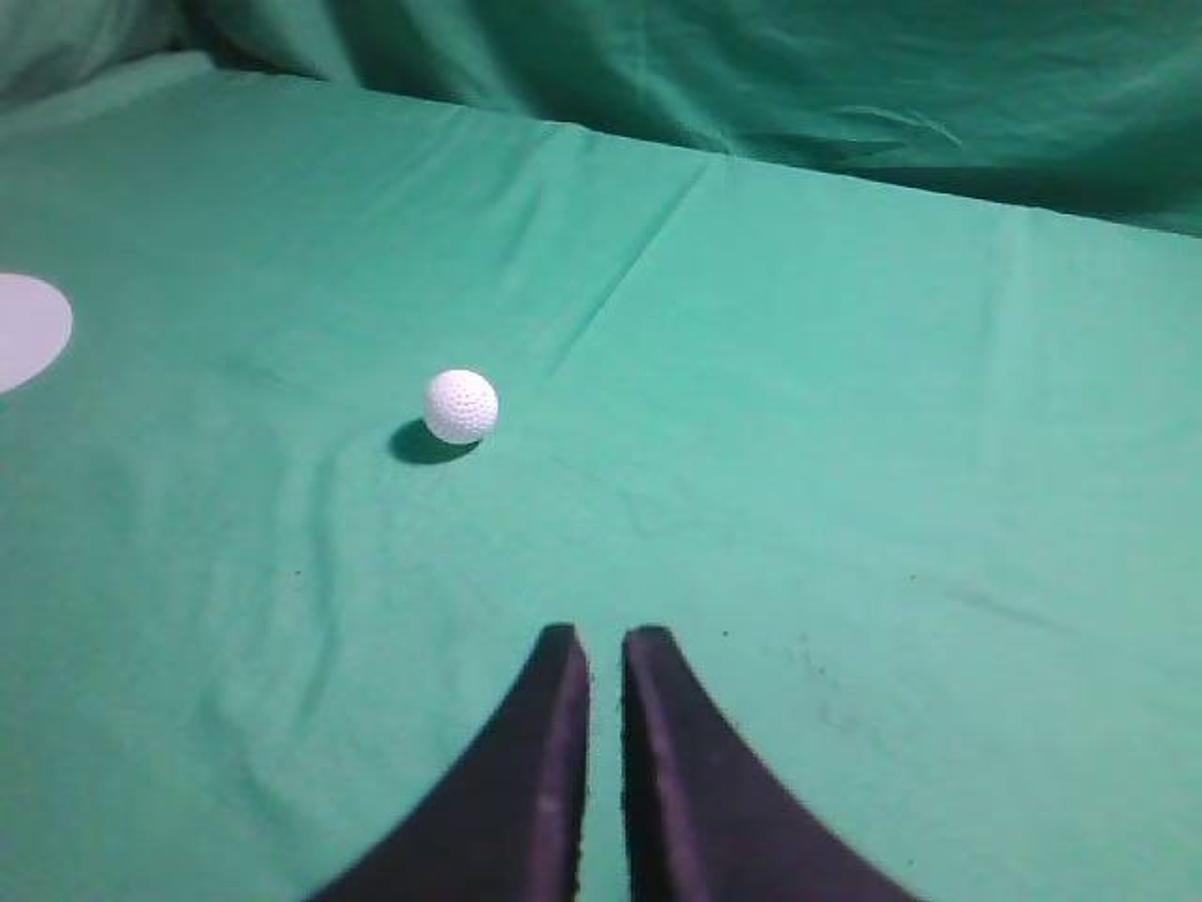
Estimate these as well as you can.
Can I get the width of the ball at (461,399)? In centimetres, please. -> 3.9 cm.
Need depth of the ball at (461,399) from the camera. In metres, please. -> 0.488 m.
